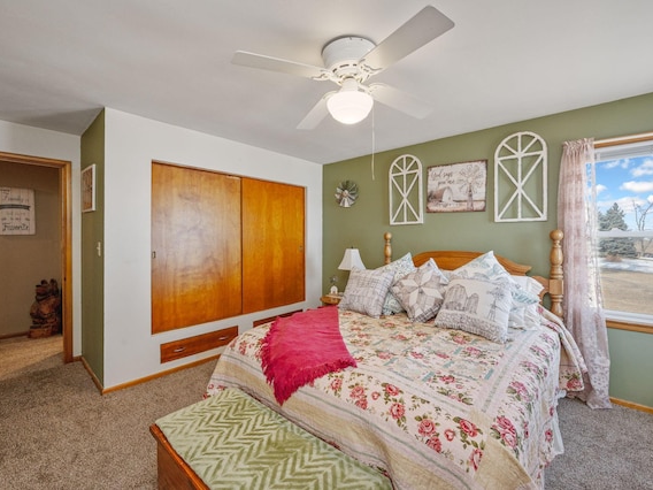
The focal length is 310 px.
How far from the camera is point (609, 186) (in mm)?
2645

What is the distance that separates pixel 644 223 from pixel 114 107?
4440mm

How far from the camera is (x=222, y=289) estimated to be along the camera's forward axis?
346cm

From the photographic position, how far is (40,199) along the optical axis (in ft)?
13.8

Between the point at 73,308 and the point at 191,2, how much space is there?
3258 mm

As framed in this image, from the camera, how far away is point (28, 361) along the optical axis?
322 centimetres

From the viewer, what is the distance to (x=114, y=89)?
2236mm

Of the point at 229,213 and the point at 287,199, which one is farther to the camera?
the point at 287,199

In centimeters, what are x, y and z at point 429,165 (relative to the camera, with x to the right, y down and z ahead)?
(115, -89, 345)

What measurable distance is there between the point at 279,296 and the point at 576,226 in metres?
3.19

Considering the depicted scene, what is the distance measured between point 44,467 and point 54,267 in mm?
3525

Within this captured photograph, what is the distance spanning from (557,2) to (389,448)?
2.07 m

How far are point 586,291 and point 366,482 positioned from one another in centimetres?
245

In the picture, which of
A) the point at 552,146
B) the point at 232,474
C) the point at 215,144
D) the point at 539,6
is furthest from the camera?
the point at 215,144

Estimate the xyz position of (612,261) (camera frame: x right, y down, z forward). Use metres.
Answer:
(2.45, 0.14, 2.66)

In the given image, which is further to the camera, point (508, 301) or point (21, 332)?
point (21, 332)

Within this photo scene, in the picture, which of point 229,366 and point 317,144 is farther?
point 317,144

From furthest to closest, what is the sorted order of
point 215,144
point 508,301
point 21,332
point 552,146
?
1. point 21,332
2. point 215,144
3. point 552,146
4. point 508,301

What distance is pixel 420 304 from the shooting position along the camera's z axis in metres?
2.46

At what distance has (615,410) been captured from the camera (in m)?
2.38

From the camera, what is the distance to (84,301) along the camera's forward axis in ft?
10.3

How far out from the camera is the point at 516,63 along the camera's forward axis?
1.92 metres

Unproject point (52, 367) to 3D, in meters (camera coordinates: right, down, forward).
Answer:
(-2.77, 1.24, 3.09)
